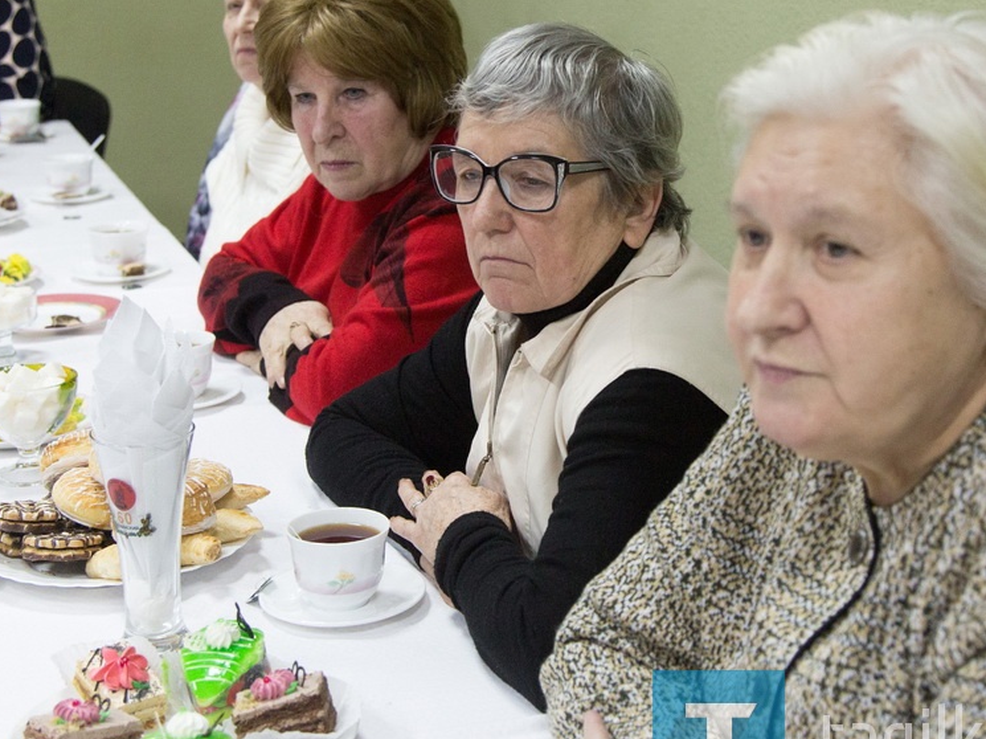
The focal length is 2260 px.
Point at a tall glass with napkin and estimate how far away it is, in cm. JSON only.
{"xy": [143, 466], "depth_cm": 176.9}
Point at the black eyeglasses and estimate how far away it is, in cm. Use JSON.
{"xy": [508, 176], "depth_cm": 205.5}
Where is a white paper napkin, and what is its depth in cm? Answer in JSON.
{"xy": [139, 384], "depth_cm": 175.8}
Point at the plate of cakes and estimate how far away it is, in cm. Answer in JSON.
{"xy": [86, 522], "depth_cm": 195.7}
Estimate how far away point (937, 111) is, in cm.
149.2
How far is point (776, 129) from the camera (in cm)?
156.5
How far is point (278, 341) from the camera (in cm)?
255.5
